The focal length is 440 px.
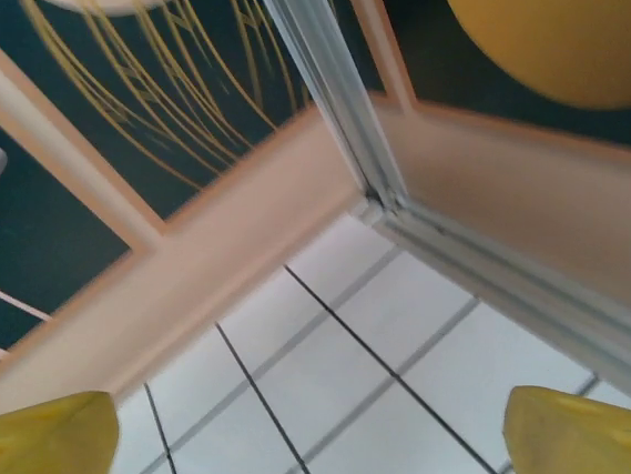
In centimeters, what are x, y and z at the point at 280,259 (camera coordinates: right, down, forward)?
(-4.2, 2.6, 50.9)

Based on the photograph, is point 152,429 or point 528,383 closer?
point 528,383

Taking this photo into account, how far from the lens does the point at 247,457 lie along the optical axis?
353 millimetres

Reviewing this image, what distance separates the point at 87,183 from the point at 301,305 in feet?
0.771

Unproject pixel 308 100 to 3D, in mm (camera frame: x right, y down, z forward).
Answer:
(-8, -149, 482)

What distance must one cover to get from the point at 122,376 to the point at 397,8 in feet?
1.512

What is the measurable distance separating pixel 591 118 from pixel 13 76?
41.6 cm

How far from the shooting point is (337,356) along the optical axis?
15.07 inches

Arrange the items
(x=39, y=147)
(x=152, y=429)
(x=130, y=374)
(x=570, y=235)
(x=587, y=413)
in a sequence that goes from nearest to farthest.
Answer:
(x=587, y=413) → (x=570, y=235) → (x=39, y=147) → (x=152, y=429) → (x=130, y=374)

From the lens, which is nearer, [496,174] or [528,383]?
[528,383]

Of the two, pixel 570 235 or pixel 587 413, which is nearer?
pixel 587 413

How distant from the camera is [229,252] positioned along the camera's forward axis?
1.659 feet

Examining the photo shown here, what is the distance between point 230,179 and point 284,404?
237 mm

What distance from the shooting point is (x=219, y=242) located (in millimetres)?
494

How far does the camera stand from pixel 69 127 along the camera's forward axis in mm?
374

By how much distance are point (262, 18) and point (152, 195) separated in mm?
203

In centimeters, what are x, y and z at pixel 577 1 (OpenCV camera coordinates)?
(13.4, -12.0, 23.1)

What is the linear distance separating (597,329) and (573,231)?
0.073m

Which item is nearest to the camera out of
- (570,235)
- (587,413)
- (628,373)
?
(587,413)

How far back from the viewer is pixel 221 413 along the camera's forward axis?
0.395 m

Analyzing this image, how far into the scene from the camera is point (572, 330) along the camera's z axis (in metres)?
0.314

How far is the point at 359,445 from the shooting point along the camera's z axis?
322mm

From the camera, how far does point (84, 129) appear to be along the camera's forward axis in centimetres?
38.1
